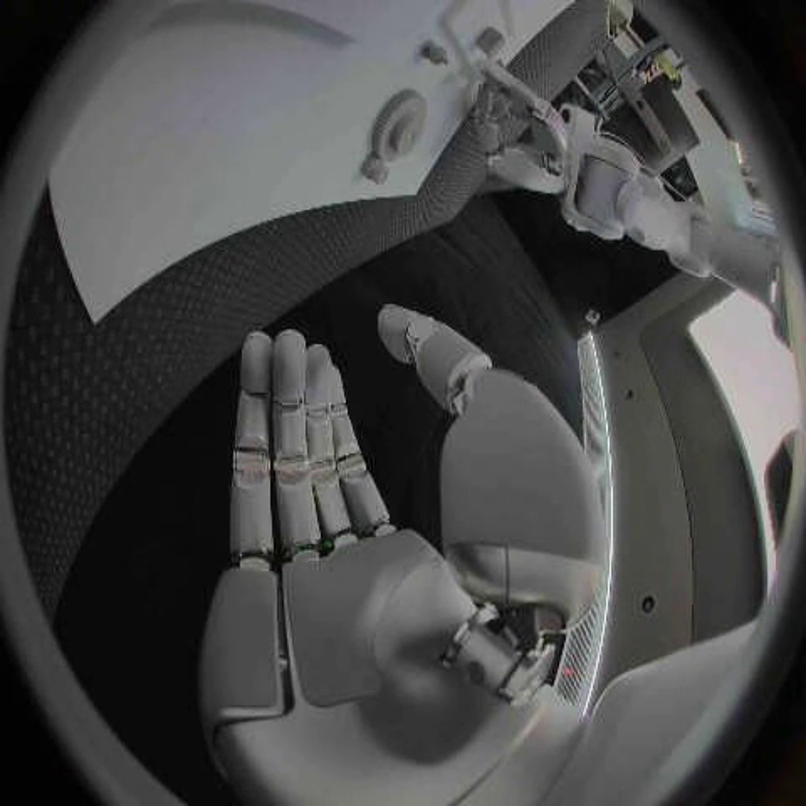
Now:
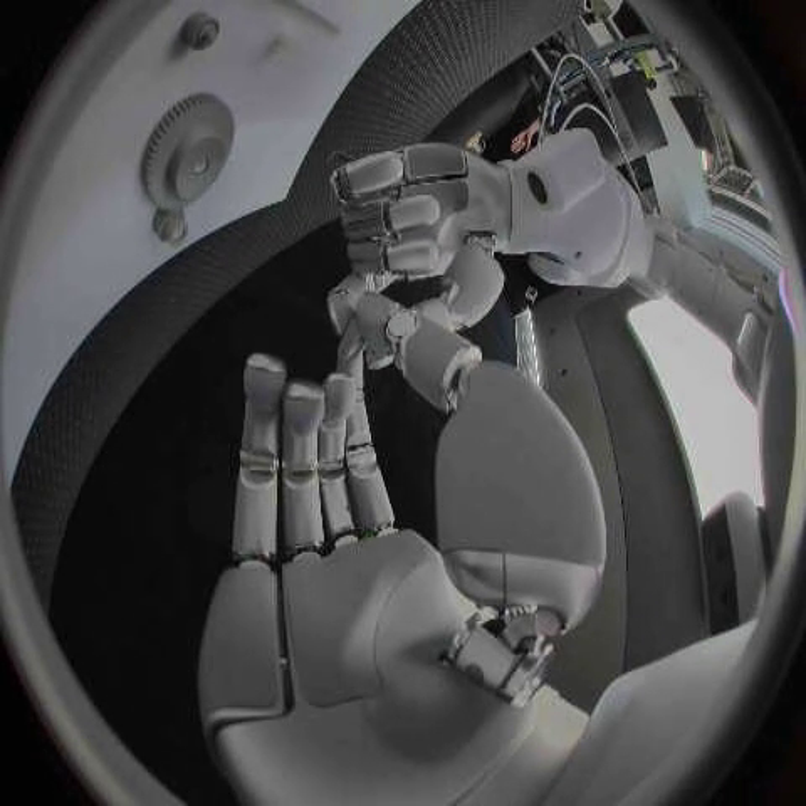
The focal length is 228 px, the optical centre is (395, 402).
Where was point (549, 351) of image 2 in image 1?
[614, 373]
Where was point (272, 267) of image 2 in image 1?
[363, 277]
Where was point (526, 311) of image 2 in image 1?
[588, 335]
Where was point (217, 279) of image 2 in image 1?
[362, 242]
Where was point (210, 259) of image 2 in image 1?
[367, 220]
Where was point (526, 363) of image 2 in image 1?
[591, 388]
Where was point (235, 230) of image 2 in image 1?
[386, 204]
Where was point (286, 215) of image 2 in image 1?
[410, 209]
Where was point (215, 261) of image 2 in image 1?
[368, 224]
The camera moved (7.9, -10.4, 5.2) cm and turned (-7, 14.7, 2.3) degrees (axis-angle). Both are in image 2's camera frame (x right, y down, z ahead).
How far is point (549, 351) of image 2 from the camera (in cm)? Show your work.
In image 1: (614, 373)
Lens distortion: too large to triangulate
Depth ≈ 198.2 cm
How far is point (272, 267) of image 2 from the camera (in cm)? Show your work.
In image 1: (363, 277)
Lens distortion: too large to triangulate
Depth ≈ 64.8 cm
